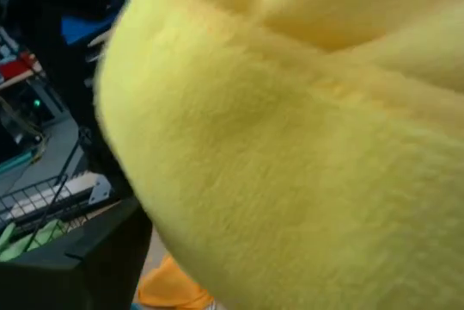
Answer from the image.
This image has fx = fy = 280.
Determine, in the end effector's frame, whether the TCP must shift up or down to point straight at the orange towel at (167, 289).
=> Down.
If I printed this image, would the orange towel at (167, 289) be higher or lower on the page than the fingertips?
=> Lower.
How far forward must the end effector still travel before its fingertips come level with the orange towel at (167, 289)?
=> Approximately 0.188 m.
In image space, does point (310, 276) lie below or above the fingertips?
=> Below.
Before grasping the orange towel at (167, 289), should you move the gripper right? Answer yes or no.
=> no
